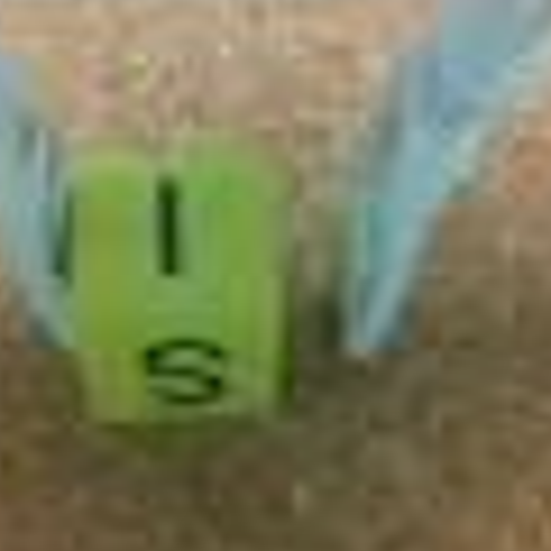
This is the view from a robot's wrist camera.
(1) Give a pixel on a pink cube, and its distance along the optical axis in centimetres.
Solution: This photo doesn't show any pink cube.
(2) What's the depth to point (270, 133) in centimetres?
Solution: 21.6 cm
(3) Judge whether the yellow block at (179, 289) lies more than 6 cm away from the camera. (Y/N)
Solution: Y
